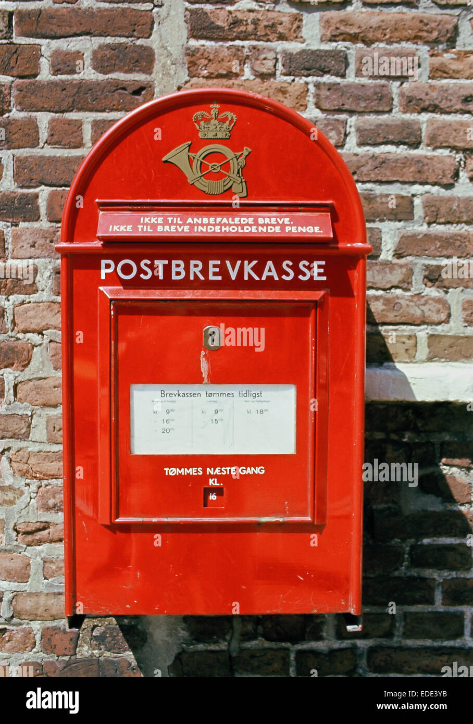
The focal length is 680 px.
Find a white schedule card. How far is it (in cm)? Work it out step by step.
Location: (213, 419)
Edge pixels: (132, 419), (294, 419)
Apparent size = 294 - 132 = 162 px
Actual size ≈ 23.2 cm
Depth = focal length * actual size / apparent size = 680 * 23.2 / 162 = 97.4 cm
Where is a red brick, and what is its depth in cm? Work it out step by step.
Location: (79, 95)
Edge pixels: (13, 95), (152, 94)
Apparent size = sqrt((152 - 13)^2 + (95 - 94)^2) = 139 px
Actual size ≈ 24.7 cm
Depth = focal length * actual size / apparent size = 680 * 24.7 / 139 = 120.8 cm
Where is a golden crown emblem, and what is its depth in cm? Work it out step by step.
Location: (214, 123)
Edge pixels: (192, 120), (235, 123)
Apparent size = sqrt((235 - 192)^2 + (123 - 120)^2) = 43 px
Actual size ≈ 6.1 cm
Depth = focal length * actual size / apparent size = 680 * 6.1 / 43 = 96.5 cm
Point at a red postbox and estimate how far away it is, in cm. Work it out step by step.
Location: (213, 363)
Edge pixels: (213, 88), (213, 613)
Apparent size = 613 - 88 = 525 px
Actual size ≈ 75.0 cm
Depth = focal length * actual size / apparent size = 680 * 75.0 / 525 = 97.1 cm
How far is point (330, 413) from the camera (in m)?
0.976
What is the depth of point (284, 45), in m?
1.203
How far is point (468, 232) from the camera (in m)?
1.225
